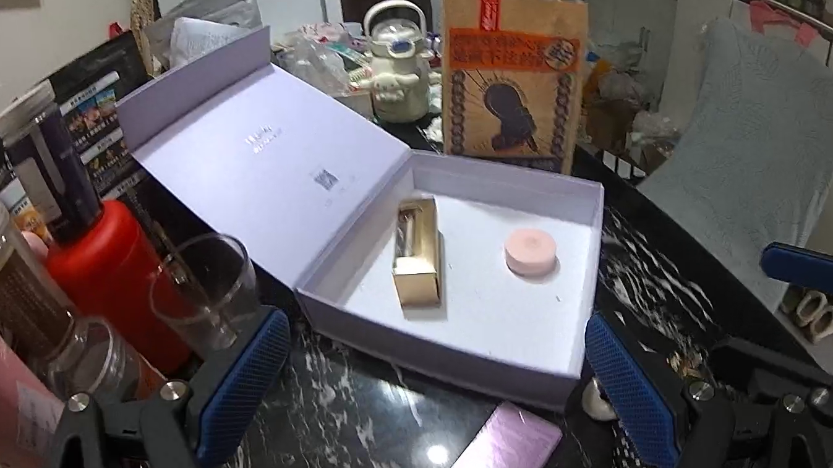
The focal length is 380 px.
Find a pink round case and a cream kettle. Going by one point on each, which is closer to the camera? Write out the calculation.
Pink round case: at (530, 251), depth ≈ 34.7 cm
Cream kettle: at (399, 75), depth ≈ 54.0 cm
Comparison: 34.7 < 54.0
Closer: pink round case
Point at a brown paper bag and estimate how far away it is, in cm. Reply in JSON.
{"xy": [510, 75], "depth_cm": 37.5}
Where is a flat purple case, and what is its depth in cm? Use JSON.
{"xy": [498, 465], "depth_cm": 20.5}
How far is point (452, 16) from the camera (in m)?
0.336
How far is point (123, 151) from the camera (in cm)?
27.9
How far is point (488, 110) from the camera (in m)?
0.398
